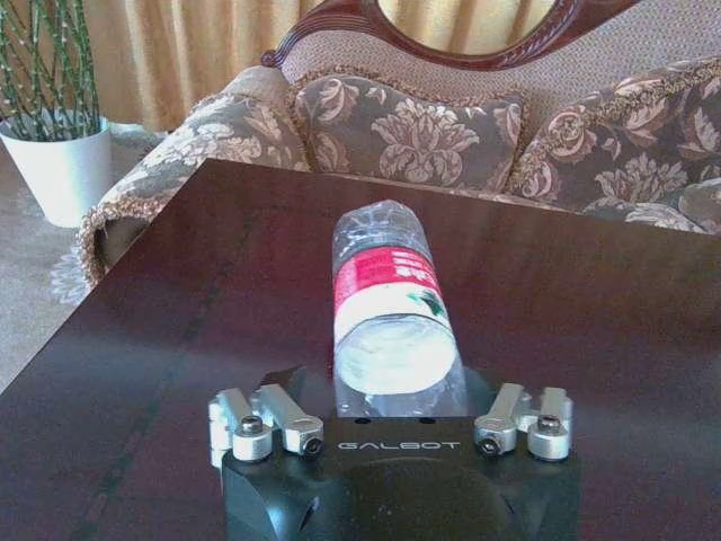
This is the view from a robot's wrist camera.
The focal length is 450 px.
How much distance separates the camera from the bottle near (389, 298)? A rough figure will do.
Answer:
Roughly 0.22 m from the viewpoint.
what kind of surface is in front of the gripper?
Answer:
It's a dark brown, slightly glossy tabletop.
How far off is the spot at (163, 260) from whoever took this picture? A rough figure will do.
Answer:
I'd say 0.31 m.
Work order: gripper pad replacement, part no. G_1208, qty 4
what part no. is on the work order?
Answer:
G_1208
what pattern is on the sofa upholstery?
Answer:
Large flowers and leaves
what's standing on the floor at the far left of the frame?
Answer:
It's a white pot with tall green stems growing in it.
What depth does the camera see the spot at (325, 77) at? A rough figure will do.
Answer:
It's about 1.25 m away.
